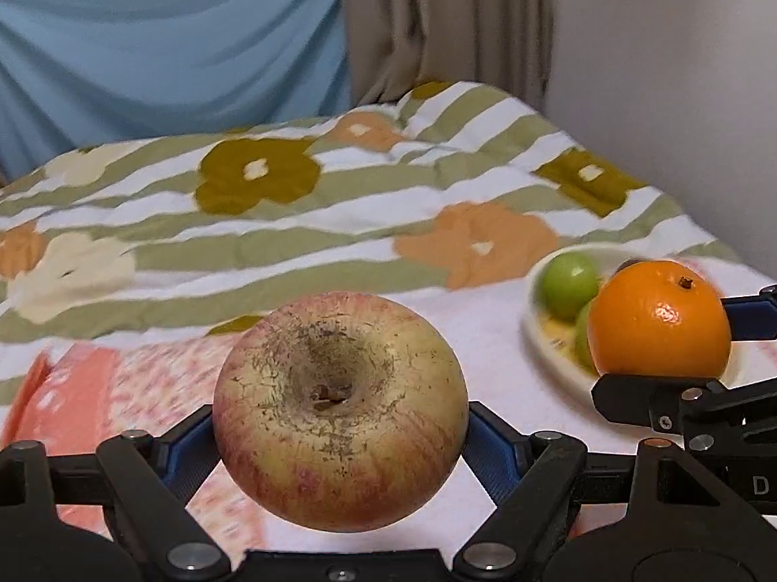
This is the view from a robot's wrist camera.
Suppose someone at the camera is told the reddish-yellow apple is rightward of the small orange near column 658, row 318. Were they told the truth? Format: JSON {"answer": "no"}
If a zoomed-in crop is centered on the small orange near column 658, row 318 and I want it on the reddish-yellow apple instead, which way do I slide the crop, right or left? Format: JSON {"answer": "left"}
